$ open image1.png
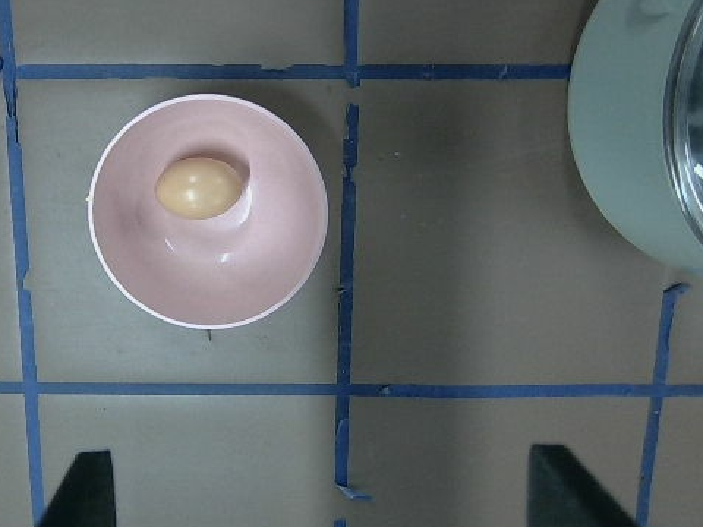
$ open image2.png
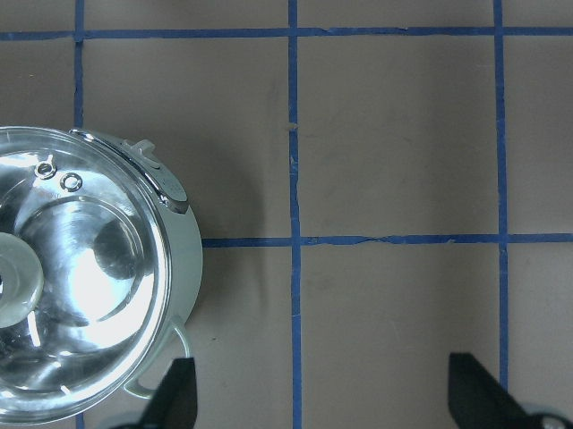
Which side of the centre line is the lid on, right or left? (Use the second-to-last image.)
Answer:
Right
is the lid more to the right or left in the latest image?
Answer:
Left
